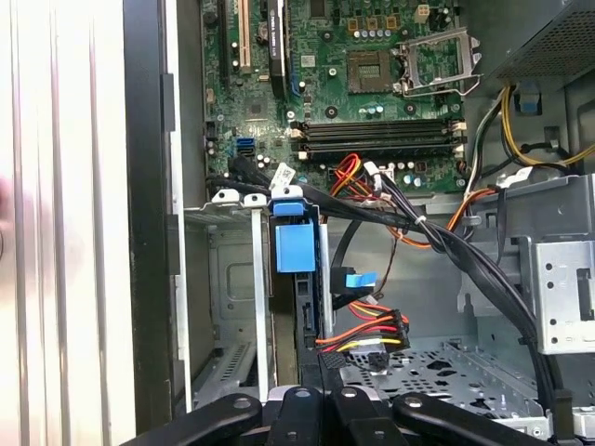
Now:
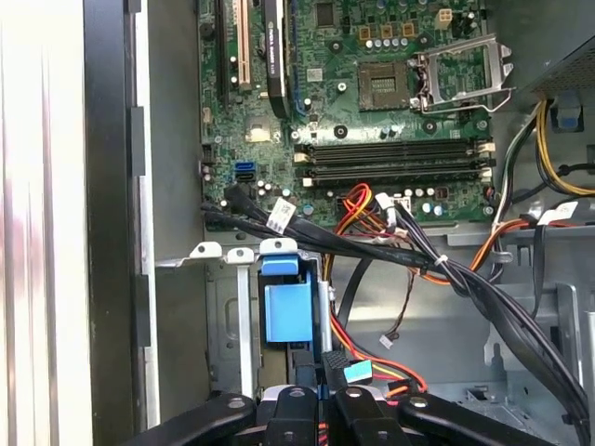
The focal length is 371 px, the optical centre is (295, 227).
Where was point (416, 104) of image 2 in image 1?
[398, 88]
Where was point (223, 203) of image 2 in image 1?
[226, 174]
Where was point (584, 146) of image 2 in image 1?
[542, 128]
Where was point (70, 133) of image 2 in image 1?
[78, 111]
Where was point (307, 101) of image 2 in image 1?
[301, 84]
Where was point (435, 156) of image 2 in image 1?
[415, 134]
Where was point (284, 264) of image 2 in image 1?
[292, 205]
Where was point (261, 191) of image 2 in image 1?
[260, 164]
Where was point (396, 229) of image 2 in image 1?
[381, 194]
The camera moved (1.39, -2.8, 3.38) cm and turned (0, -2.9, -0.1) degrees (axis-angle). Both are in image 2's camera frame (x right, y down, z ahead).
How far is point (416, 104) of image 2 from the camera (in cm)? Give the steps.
Same point in image 1: (398, 88)
Lens distortion: small
Corrected for the turn = (398, 88) rotated by (0, 2.9, 0.1) degrees = (419, 86)
Disparity in y = 86 - 104 = -18 px
Pixels from centre = 86 - 227 = -141 px
Depth = (focal length * move down - pixels from centre * move ahead) / disparity = (371 * (-2.8) - (-141) * 3.38) / (-18) = (-1038.8 - (-476.58)) / (-18) = -562.22 / (-18) = 31.2 cm
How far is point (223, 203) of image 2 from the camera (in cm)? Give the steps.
Same point in image 1: (226, 174)
Lens distortion: small
Corrected for the turn = (226, 174) rotated by (0, 2.9, 0.1) degrees = (245, 174)
Disparity in y = 174 - 203 = -29 px
Pixels from centre = 174 - 227 = -53 px
Depth = (focal length * move down - pixels from centre * move ahead) / disparity = (371 * (-2.8) - (-53) * 3.38) / (-29) = (-1038.8 - (-179.14)) / (-29) = -859.66 / (-29) = 29.6 cm
